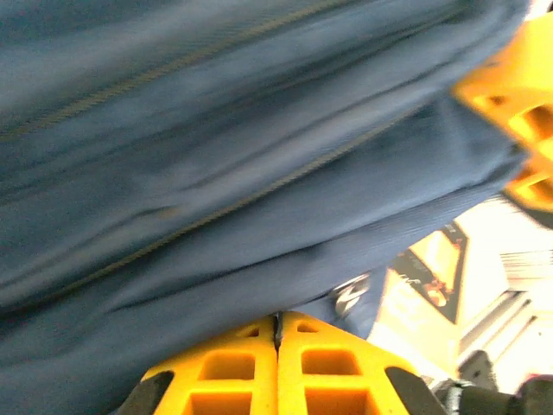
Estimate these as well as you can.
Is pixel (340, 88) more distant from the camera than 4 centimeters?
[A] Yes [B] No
[A] Yes
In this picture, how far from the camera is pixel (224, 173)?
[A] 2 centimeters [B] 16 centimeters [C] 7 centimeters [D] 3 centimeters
[C] 7 centimeters
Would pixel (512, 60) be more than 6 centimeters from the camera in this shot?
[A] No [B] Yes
[B] Yes
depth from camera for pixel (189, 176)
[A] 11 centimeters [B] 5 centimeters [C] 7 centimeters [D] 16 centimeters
[C] 7 centimeters
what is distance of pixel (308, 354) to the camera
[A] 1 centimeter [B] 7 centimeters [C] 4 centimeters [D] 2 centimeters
[B] 7 centimeters
